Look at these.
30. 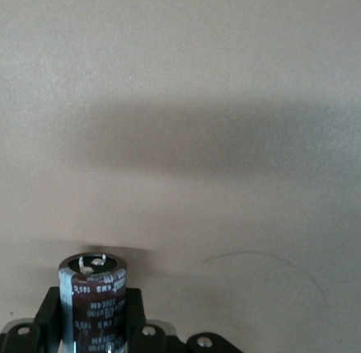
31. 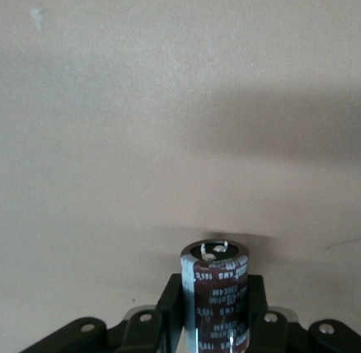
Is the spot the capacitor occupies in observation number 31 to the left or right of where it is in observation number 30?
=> Right
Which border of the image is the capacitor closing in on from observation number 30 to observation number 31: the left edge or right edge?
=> Right edge
